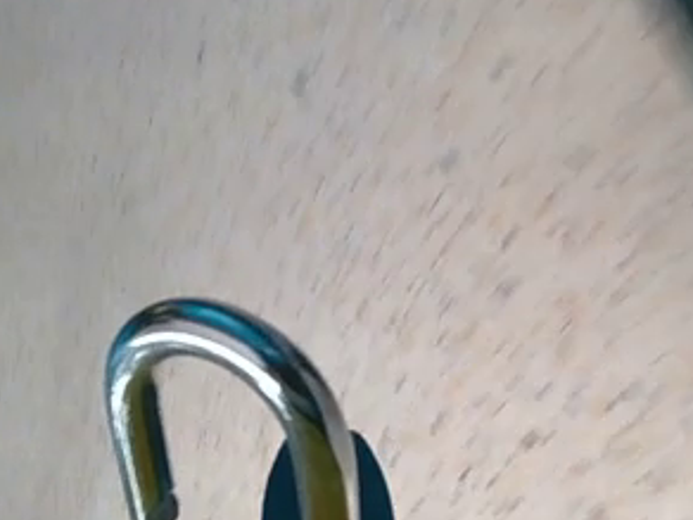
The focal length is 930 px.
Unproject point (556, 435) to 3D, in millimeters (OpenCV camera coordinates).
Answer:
(48, 41, 213)

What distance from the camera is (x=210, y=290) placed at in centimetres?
33.1

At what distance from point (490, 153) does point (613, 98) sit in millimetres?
36

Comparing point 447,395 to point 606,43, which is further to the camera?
point 447,395

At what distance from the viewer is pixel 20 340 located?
47.1 centimetres

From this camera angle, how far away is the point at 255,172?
0.313 meters

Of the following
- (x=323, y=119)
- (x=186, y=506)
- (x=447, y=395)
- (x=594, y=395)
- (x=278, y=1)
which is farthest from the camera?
(x=186, y=506)

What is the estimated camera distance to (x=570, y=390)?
0.693 feet

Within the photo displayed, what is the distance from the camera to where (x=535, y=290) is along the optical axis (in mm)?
221

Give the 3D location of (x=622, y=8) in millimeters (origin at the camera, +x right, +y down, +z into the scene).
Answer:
(60, -55, 206)

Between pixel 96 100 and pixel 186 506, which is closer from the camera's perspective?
pixel 186 506

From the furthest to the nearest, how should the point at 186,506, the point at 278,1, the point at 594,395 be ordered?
the point at 186,506
the point at 278,1
the point at 594,395

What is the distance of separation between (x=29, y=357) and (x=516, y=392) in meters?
0.309

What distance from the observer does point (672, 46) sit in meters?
0.197

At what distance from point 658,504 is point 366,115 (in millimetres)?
135

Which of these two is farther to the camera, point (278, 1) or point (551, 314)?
point (278, 1)

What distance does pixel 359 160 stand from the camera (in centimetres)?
27.2

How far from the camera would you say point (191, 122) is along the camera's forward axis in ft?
1.135

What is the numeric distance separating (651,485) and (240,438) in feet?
0.508

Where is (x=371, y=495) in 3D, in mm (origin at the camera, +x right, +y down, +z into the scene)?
(2, 20, 77)

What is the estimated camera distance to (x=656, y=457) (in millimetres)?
193

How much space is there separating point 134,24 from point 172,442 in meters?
0.171

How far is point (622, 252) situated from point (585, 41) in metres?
0.049
